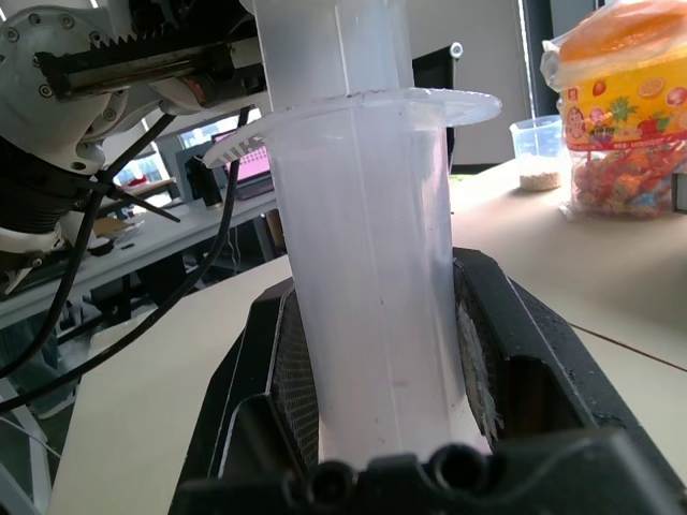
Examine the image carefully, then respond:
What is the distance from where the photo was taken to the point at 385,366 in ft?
0.26

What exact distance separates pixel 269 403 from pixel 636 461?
49 millimetres

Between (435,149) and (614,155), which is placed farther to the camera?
(614,155)

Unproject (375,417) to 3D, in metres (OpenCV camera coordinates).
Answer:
(0.007, 0.031, 0.082)

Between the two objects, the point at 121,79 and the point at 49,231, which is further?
the point at 49,231

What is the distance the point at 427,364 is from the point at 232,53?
0.10 metres

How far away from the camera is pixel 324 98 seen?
0.243 feet

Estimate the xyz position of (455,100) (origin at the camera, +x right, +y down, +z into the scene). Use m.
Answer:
(0.020, -0.026, 0.070)

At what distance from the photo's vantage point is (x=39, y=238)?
8.53 inches

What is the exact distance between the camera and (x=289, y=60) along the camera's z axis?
75 mm

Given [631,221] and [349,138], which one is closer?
[349,138]

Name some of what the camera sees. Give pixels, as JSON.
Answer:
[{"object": "clear barrel", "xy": [371, 311]}]

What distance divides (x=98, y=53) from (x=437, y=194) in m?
0.09

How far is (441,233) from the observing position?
0.08 m

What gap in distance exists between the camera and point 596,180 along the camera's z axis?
0.45 meters

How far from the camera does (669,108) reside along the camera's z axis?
0.38m

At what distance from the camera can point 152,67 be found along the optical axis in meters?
0.12

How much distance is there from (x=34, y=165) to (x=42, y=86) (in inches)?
1.46
